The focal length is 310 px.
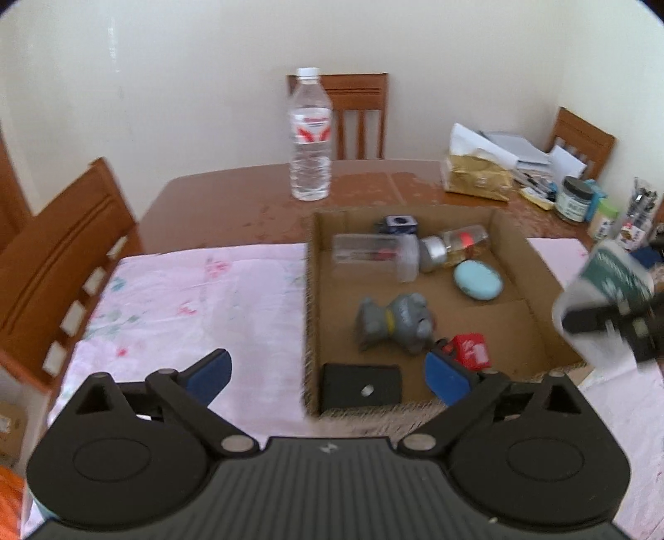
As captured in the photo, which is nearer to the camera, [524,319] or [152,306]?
[524,319]

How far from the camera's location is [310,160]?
18.40 inches

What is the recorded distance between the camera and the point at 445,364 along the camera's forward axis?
118mm

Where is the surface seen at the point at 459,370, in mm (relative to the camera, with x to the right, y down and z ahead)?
(50, 35, 107)

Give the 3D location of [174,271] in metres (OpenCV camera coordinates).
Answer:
(-0.209, -0.011, 0.384)

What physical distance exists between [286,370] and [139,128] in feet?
4.408

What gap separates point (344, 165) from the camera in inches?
24.56

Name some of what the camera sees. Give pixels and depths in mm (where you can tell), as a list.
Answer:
- blue oval case (477, 281): 318 mm
- green-labelled cotton swab container (610, 283)
- grey toy (394, 322): 260 mm
- flat black box (361, 389): 245 mm
- silver-capped bottle (455, 245): 337 mm
- dark cube (399, 224): 347 mm

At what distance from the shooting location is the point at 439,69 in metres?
1.017

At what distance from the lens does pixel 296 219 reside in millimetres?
474

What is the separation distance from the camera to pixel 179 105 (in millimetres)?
1032

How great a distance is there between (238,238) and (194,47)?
103.2 centimetres

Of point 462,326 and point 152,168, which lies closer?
point 462,326

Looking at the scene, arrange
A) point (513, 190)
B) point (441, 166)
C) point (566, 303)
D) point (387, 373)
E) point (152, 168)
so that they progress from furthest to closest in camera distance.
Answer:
point (152, 168), point (441, 166), point (513, 190), point (387, 373), point (566, 303)

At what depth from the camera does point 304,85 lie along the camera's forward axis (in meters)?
0.396

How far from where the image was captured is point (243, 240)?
0.440 m

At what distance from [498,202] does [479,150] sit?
110mm

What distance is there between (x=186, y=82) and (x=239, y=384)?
4.070 ft
